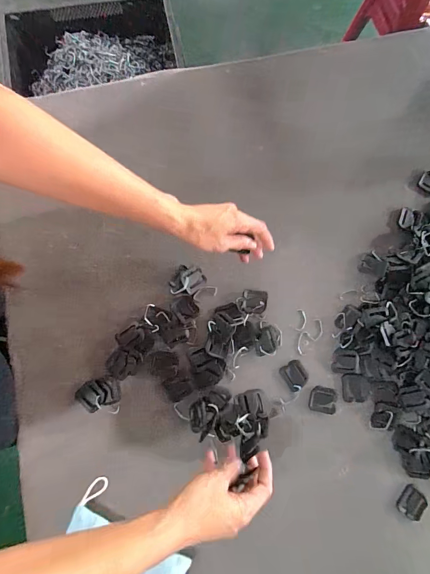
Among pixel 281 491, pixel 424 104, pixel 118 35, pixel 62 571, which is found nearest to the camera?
pixel 62 571

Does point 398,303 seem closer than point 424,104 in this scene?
Yes

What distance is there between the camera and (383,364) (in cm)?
48.6

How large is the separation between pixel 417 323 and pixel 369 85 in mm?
427

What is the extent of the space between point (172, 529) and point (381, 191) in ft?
1.776

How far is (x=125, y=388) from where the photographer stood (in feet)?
1.603

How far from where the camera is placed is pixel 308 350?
1.616 ft

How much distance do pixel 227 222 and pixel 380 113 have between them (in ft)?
1.377

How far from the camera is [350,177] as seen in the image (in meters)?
0.532

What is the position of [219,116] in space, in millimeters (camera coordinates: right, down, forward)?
(8, -280, 519)

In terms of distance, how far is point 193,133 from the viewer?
1.725 ft

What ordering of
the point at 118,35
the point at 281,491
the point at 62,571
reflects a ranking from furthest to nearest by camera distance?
the point at 118,35 > the point at 281,491 > the point at 62,571

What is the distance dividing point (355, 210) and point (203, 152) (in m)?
0.269

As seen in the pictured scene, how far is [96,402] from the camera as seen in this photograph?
1.593 ft

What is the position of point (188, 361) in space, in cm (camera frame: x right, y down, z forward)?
(-3.9, 10.8, 48.8)

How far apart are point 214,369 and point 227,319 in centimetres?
7.5

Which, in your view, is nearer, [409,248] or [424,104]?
[409,248]

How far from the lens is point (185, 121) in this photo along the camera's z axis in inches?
20.61

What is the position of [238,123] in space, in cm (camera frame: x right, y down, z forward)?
(3.9, -26.8, 51.9)

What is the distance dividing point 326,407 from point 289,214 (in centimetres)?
30.2

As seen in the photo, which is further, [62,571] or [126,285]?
[126,285]

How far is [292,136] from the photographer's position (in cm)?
51.3

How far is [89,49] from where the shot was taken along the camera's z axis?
2.031 feet
